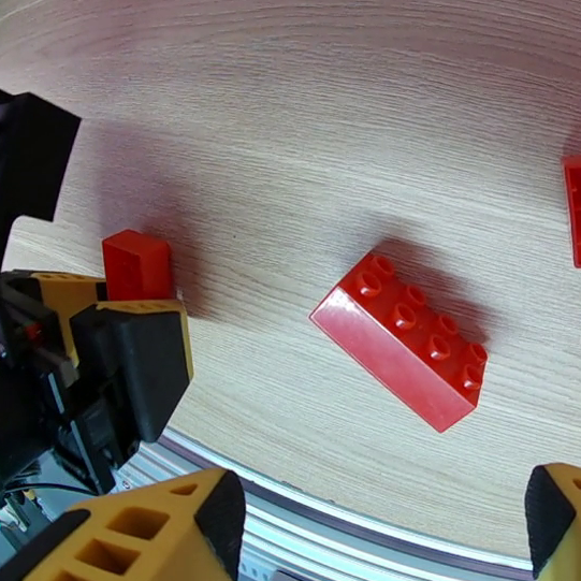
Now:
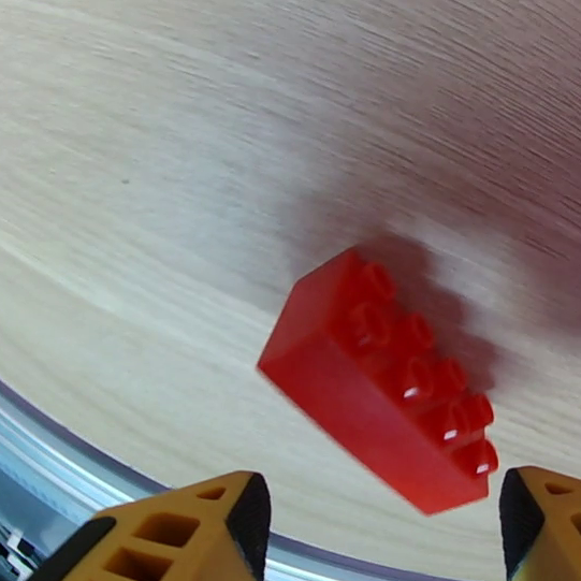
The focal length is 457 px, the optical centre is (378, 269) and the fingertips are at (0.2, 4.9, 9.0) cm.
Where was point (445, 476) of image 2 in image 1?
[437, 388]
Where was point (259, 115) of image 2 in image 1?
[302, 184]
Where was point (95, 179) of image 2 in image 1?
[215, 238]
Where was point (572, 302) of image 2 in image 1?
[519, 261]
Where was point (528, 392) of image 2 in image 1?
[514, 340]
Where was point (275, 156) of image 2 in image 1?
[315, 205]
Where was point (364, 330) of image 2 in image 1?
[362, 284]
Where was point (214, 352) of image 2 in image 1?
[301, 344]
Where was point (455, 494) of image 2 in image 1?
[453, 409]
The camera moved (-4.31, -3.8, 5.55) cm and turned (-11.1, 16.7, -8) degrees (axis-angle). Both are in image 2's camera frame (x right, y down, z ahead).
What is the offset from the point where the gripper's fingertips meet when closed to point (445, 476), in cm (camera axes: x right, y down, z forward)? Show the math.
Match in image 1: (437, 388)
Lens distortion: small
With the camera's turn undone = (437, 388) rotated by (11.1, -16.7, 8) degrees = (292, 295)
Shift in y = 295 - 476 = -181 px
Pixels from centre = 295 - 269 = 26 px
Depth = (focal length * move down - pixels from centre * move ahead) / shift = (457 * (-3.8) - 26 * 5.55) / (-181) = (-1736.6 - 144.3) / (-181) = -1880.9 / (-181) = 10.4 cm
Right of the camera: about 1.7 cm
Down from the camera: about 5.2 cm
Offset = (right, down, depth) - fingertips = (1.7, 5.2, 10.4) - (0.2, 4.9, 9.0) = (1.5, 0.3, 1.4) cm
Between the fingers? maybe
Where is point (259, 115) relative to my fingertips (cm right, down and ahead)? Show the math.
Match in image 1: (302, 184)
Lens distortion: small
With the camera's turn undone = (302, 184) rotated by (11.1, -16.7, 8) degrees = (166, 52)
Shift in x = 166 - 259 = -93 px
Pixels from centre = 166 - 378 = -212 px
Depth = (focal length * move right - pixels from centre * move ahead) / shift = (457 * (-4.31) - (-212) * 5.55) / (-93) = (-1969.67 - (-1176.6)) / (-93) = -793.07 / (-93) = 8.5 cm
Right of the camera: about -2.4 cm
Down from the camera: about -3.1 cm
Offset = (right, down, depth) - fingertips = (-2.4, -3.1, 8.5) - (0.2, 4.9, 9.0) = (-2.6, -8.0, -0.5) cm
Between the fingers? no
